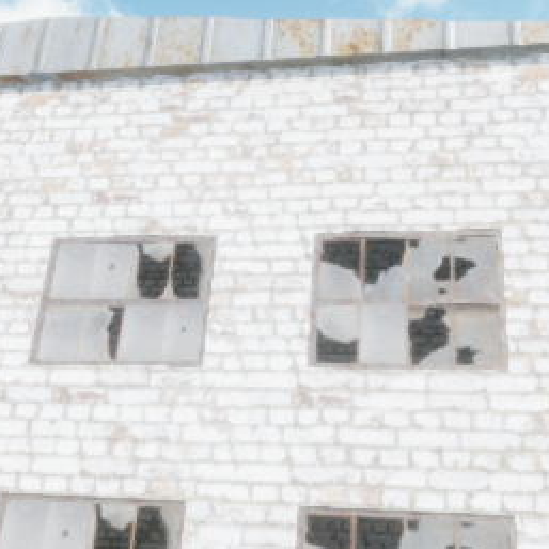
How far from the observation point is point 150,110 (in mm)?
12305

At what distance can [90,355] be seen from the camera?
21.6 m

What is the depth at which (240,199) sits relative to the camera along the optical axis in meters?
11.3

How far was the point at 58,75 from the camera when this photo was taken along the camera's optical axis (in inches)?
505

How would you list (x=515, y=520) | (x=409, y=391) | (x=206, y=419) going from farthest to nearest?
1. (x=206, y=419)
2. (x=409, y=391)
3. (x=515, y=520)

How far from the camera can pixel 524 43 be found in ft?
34.4

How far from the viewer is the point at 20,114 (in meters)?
13.0

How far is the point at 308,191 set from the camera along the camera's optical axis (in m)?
11.0

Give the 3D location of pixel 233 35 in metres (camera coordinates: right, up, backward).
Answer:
(-0.69, 4.29, -11.98)

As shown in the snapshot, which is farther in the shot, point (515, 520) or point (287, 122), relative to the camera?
point (287, 122)

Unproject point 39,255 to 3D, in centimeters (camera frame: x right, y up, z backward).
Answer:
(-386, 39, -1197)

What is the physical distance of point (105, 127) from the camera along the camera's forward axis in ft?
40.8

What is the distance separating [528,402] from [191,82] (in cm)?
783

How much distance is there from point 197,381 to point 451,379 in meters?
3.76

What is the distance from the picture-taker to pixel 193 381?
34.8 ft

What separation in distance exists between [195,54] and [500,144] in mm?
5569

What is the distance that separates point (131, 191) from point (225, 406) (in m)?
4.07

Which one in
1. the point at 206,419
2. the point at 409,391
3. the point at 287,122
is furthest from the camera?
the point at 287,122

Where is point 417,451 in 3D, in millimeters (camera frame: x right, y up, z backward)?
(2000, -2393, -9452)

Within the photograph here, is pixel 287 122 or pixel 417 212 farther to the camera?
pixel 287 122

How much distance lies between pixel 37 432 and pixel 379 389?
205 inches

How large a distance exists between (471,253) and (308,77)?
9.72 meters

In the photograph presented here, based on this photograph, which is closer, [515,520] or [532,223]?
[515,520]
